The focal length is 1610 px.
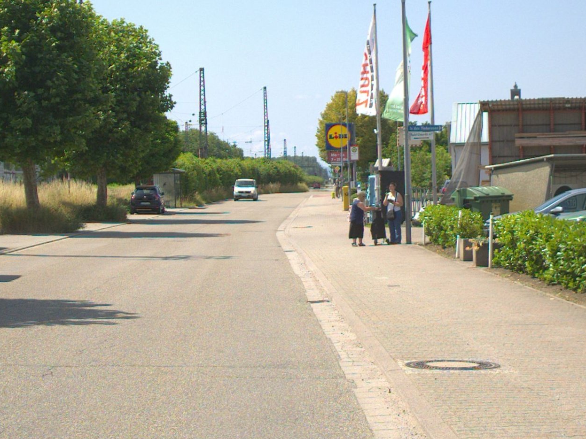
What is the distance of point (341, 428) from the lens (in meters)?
10.5

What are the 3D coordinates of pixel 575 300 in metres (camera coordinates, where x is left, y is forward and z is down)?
(-3.69, 21.14, 1.05)

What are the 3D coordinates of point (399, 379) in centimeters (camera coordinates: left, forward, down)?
(-85, 1298, 128)

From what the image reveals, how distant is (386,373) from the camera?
43.9 ft

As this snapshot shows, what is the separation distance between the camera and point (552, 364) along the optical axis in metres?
13.7

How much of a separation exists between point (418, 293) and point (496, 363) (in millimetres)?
9090

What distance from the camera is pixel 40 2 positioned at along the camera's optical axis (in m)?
55.0

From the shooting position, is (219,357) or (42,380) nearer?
(42,380)

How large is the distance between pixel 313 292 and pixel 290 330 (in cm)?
629

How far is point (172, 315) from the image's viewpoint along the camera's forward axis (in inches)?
761

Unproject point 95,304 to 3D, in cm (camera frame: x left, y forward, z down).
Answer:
(257, 2088, 109)

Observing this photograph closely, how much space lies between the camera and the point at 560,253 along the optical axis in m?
23.4

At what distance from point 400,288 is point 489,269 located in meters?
5.06

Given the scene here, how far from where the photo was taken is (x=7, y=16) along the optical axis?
54334 mm

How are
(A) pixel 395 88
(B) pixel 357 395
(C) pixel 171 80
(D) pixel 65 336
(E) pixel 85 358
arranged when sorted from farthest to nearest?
(C) pixel 171 80 → (A) pixel 395 88 → (D) pixel 65 336 → (E) pixel 85 358 → (B) pixel 357 395

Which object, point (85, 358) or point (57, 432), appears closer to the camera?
point (57, 432)

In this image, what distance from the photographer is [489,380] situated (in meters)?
12.5

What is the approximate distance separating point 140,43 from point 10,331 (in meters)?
55.2

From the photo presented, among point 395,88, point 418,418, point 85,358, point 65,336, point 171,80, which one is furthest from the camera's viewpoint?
point 171,80

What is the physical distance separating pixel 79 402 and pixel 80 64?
4343cm

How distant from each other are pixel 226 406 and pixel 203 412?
0.29 metres

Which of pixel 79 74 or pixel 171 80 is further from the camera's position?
pixel 171 80

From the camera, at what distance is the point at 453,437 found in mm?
9681
